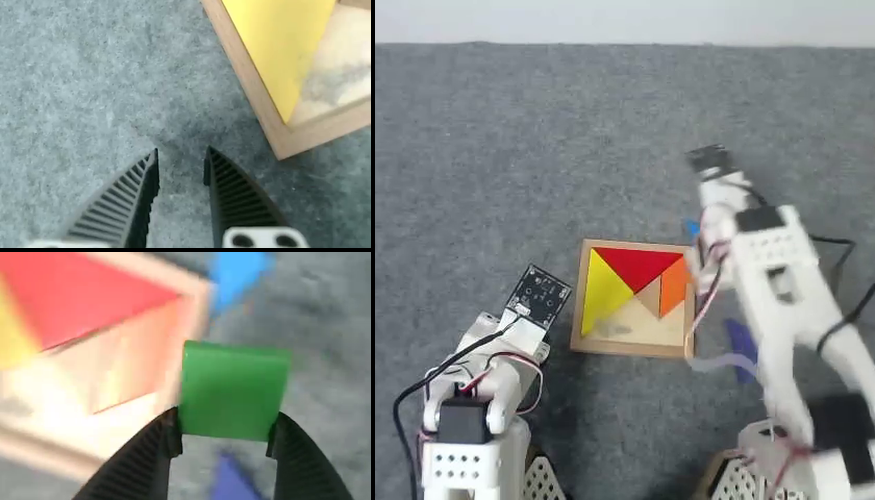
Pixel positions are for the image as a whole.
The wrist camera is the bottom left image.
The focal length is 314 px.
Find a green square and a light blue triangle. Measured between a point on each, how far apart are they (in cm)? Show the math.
Green square: at (231, 390), depth ≈ 11.6 cm
Light blue triangle: at (234, 256), depth ≈ 13.3 cm
Difference in the image plane ≈ 5.5 cm
Depth difference = 13.3 - 11.6 = 1.7 cm
Total distance = sqrt(difference in the image plane^2 + depth difference^2) = sqrt(5.5^2 + 1.7^2) = 5.8 cm
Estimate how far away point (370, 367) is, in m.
0.157
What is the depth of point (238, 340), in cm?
15.3
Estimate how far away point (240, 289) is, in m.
0.137
